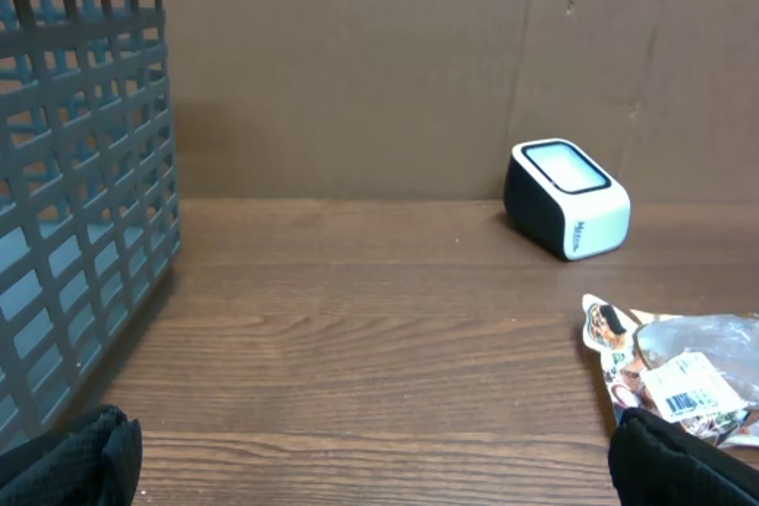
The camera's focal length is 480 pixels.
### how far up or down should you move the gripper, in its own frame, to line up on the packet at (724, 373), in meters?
Go 0.116 m down.

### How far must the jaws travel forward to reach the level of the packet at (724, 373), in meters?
0.163 m ahead.

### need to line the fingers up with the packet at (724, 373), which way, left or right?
Confirmed: right.

